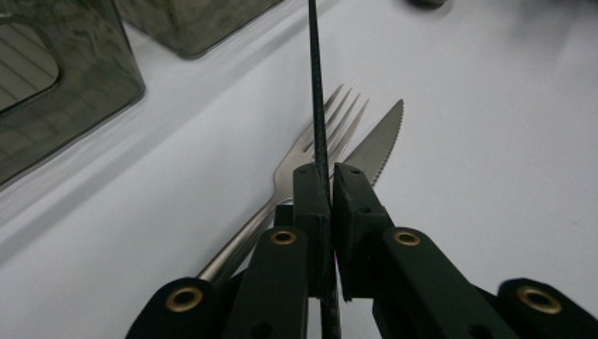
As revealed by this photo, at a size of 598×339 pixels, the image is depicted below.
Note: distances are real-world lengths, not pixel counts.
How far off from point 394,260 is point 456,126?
152 millimetres

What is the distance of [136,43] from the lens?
0.195m

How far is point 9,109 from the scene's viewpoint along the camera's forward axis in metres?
0.120

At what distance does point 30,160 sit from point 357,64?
0.189 metres

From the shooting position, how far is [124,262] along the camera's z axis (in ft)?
0.411

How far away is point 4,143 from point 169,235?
0.076 meters

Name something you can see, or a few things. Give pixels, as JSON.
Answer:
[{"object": "fork", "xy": [310, 151]}, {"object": "thin black chopstick", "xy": [315, 85]}]

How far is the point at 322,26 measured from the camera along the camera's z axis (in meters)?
0.228

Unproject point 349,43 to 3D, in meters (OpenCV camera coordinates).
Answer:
(0.036, -0.091, 0.220)

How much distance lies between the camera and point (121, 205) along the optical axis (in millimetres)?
138

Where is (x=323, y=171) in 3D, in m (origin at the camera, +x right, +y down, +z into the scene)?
(0.008, 0.001, 0.107)

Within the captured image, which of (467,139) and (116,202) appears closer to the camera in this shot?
(116,202)

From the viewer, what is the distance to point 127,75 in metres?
0.155

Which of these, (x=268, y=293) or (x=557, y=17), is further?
(x=557, y=17)

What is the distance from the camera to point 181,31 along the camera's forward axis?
0.174 meters

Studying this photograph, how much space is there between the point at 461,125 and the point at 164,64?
18.8 cm

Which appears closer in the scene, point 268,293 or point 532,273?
point 268,293

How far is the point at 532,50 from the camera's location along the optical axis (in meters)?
0.240
